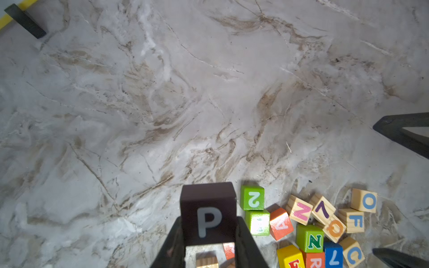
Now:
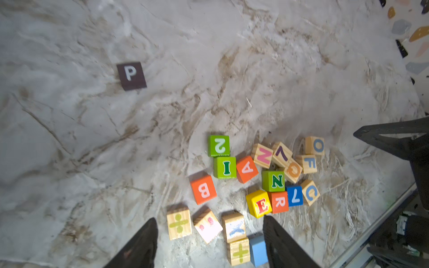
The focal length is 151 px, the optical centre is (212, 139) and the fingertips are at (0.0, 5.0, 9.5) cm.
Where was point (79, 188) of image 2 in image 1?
[120, 231]
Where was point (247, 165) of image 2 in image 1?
[282, 221]
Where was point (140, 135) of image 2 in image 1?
[174, 182]
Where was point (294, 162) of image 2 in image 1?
[336, 220]
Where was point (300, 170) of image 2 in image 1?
[343, 229]
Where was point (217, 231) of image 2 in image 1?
out of view
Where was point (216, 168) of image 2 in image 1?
[249, 223]
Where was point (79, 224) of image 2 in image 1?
[119, 264]
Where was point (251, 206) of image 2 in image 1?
[283, 265]
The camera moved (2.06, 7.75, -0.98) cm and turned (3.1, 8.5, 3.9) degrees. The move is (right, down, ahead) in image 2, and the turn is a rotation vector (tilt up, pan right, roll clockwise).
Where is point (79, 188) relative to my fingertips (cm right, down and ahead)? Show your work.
Same point in image 1: (120, 231)
Lens distortion: small
With the camera's turn undone = (120, 231) rotated by (-3.1, -8.5, -3.9) degrees = (89, 262)
Parallax in y = 262 - 188 = 74 px
Pixels from centre = 262 - 139 = 123 px
Depth = (focal length × move down - pixels from centre × move ahead) / parallax = (151 × 7.75 - 123 × (-0.98)) / 74 = (1170.25 - (-120.54)) / 74 = 1290.79 / 74 = 17.4 cm
Right of the camera ≈ -15.3 cm
Down from the camera ≈ 5.3 cm
Offset = (right, down, depth) - fingertips = (-15.3, 5.3, 17.4) - (0.0, 5.0, 9.5) = (-15.3, 0.3, 7.9) cm
If I closed now, would that point be between the fingertips? no
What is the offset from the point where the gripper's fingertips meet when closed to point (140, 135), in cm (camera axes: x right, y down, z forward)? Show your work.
Same point in image 1: (174, 182)
Lens distortion: small
With the camera's turn undone = (174, 182) rotated by (-3.1, -8.5, -3.9) degrees = (152, 197)
Parallax in y = 197 - 135 = 62 px
Pixels from centre = 197 - 139 = 58 px
Depth = (focal length × move down - pixels from centre × move ahead) / parallax = (151 × 7.75 - 58 × (-0.98)) / 62 = (1170.25 - (-56.84)) / 62 = 1227.09 / 62 = 19.8 cm
Right of the camera = (x - centre x) × depth / focal length = (140 - 212) × 19.8 / 151 = -9.4 cm
Down from the camera = (y - centre y) × depth / focal length = (135 - 139) × 19.8 / 151 = -0.5 cm
Offset = (right, down, depth) - fingertips = (-9.4, -0.5, 19.8) - (0.0, 5.0, 9.5) = (-9.4, -5.5, 10.3) cm
If I closed now, would that point be between the fingertips? no
